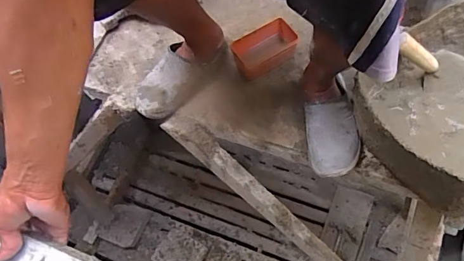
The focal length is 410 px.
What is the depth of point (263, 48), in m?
0.907
